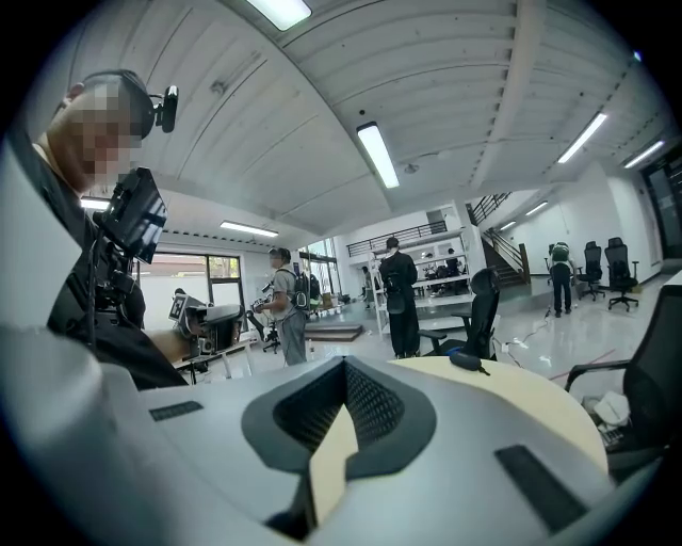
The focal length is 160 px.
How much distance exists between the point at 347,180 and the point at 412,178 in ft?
3.834

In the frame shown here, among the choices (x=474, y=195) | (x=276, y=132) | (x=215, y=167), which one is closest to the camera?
(x=276, y=132)

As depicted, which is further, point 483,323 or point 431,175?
point 431,175

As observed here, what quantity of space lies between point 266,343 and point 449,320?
13.971ft

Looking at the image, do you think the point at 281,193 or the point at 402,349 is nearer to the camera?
the point at 402,349

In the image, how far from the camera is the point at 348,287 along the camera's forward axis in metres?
7.135

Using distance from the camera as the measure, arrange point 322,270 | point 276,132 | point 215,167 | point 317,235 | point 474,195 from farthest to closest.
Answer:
point 322,270
point 317,235
point 474,195
point 215,167
point 276,132

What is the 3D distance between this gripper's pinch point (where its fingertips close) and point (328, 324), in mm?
4503

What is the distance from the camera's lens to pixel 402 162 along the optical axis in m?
2.038

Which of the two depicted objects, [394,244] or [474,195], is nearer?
[394,244]

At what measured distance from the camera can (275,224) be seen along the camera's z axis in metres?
3.341

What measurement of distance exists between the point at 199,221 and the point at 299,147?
96.70 inches

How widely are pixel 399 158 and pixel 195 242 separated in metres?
4.393

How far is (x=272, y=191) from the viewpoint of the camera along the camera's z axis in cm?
225.9

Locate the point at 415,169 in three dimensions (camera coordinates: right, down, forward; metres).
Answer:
(0.904, -1.361, 1.727)

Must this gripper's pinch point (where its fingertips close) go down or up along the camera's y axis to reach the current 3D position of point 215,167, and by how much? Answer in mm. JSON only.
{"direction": "up", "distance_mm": 1388}

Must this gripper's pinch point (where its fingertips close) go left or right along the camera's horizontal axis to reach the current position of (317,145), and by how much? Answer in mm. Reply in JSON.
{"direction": "left", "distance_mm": 308}

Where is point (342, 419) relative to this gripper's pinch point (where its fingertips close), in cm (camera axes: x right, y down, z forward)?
(0.2, 46.7, 36.3)

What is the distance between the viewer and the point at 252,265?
4323 millimetres

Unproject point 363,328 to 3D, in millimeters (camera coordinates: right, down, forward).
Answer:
(508, 1340, 3948)

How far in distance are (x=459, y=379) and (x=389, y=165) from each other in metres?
2.071

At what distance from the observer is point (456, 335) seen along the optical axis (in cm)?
252.2

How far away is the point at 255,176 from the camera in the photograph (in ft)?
6.022

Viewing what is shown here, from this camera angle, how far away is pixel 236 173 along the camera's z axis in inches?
65.37

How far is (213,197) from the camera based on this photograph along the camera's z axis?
5.904 feet

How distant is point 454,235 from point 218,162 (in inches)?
155.99

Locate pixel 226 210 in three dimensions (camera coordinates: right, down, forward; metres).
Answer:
(-2.082, -1.163, 2.372)
